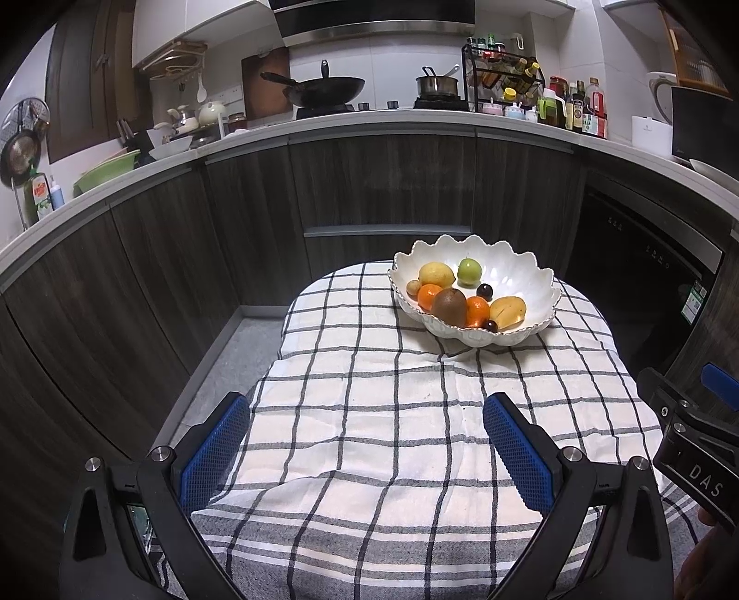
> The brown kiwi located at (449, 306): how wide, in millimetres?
Looks like 50 mm.
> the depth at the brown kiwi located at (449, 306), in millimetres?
I'd estimate 372 mm.
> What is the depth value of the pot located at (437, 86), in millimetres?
It's roughly 782 mm from the lens.
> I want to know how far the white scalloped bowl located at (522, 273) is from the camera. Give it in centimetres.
Looks like 47.0 cm.
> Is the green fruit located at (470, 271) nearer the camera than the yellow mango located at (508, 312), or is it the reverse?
The yellow mango is in front.
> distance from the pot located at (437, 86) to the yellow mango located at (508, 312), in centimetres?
Somewhere around 93.2 cm.
